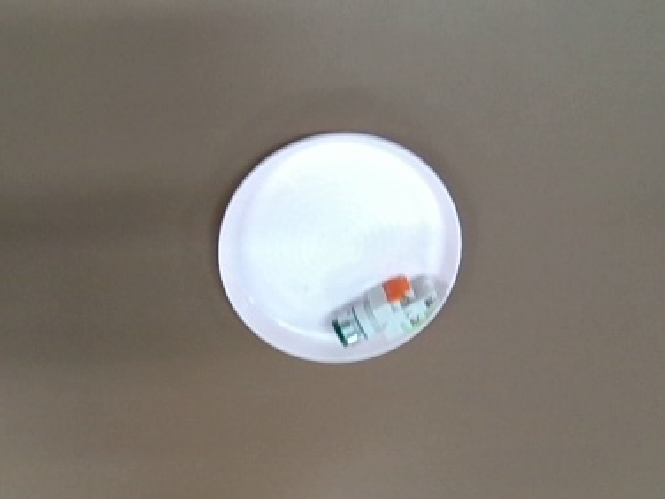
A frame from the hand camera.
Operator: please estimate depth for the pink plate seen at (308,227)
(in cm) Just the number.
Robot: 52.9
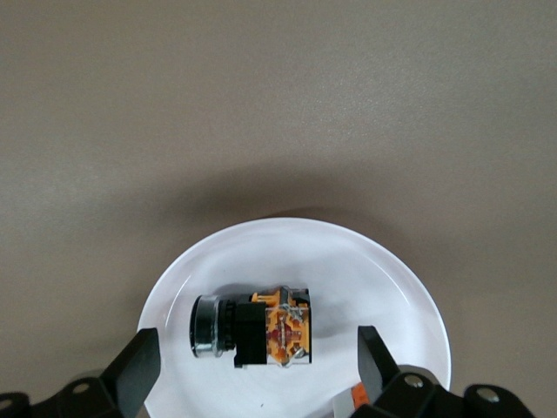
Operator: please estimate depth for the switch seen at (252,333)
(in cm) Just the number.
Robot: 18.6
